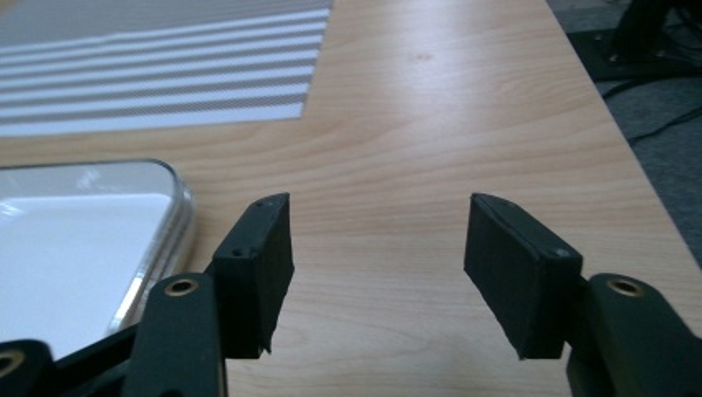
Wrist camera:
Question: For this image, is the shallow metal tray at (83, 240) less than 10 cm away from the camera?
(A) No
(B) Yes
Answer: A

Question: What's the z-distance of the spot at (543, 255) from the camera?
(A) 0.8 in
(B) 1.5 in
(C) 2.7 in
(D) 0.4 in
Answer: C

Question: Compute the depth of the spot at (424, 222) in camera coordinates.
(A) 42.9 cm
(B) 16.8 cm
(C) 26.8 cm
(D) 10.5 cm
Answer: B

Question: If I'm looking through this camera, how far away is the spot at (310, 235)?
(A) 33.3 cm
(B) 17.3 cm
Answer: B

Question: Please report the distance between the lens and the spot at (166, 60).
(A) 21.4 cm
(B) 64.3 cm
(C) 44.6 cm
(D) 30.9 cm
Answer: D

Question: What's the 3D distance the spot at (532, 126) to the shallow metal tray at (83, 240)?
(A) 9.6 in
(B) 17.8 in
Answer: A

